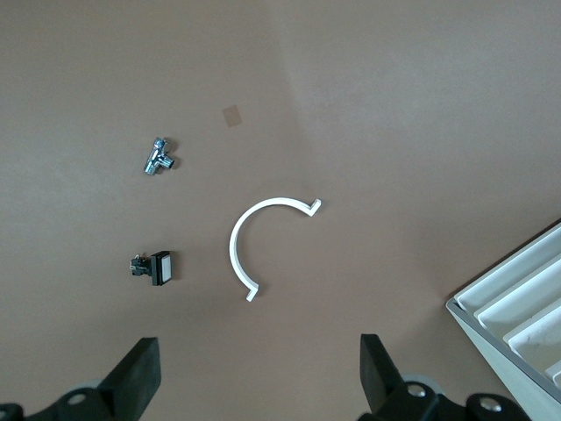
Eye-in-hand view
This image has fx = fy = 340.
(1) From the camera's point of view, is the spot at [350, 388] more than 1400 millimetres away? True or false?
Solution: false
(2) Give me the depth of the spot at [346, 45]. Use millimetres. Just the number.
Solution: 519
(3) Guess how far the spot at [202, 51] is from the lens. Use millimetres. Just the number.
Solution: 521
(4) Work out how far the spot at [429, 316] is from the camera's viewpoint. Use millimetres. Just the number.
Solution: 573
(5) How far is the spot at [346, 45] away from the spot at [454, 123]? Use millimetres. Just the number.
Solution: 209
